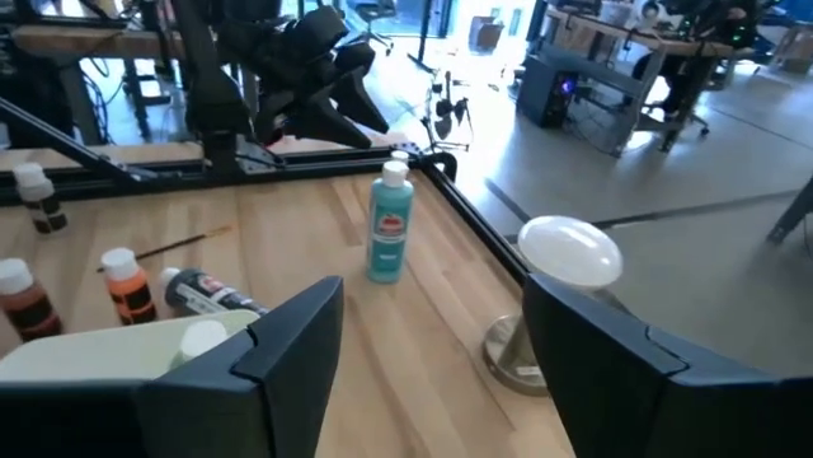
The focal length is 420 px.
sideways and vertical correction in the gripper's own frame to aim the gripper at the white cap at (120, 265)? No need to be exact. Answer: The in-plane displacement from the gripper axis to the white cap at (120, 265) amounts to 11 in to the left and 5 in down.
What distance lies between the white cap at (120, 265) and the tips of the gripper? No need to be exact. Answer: From the end effector fingertips to the white cap at (120, 265) it is 16 in.
